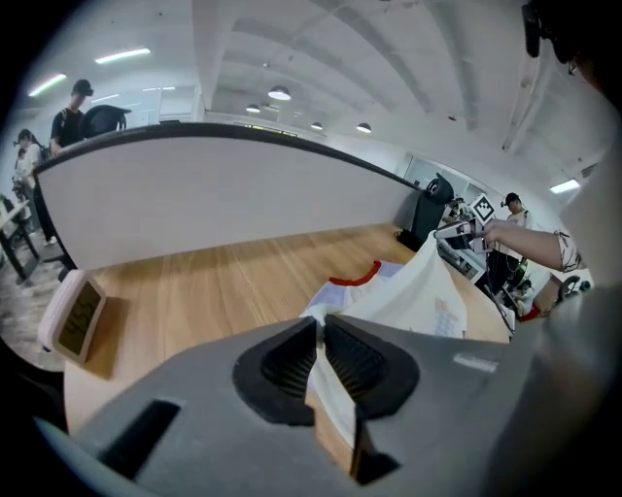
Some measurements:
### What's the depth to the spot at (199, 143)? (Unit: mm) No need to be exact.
About 178 millimetres.

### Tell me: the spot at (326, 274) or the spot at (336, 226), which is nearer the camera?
Pretty sure it's the spot at (326, 274).

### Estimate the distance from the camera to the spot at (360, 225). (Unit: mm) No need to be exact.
Somewhere near 637 millimetres.

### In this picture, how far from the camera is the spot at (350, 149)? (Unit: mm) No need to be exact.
Somewhere near 5579 millimetres.

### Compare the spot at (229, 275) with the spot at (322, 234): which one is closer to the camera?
Closer: the spot at (229, 275)

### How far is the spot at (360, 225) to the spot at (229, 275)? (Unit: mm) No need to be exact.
approx 543 millimetres

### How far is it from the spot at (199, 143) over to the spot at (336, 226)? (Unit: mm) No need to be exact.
Approximately 464 millimetres.

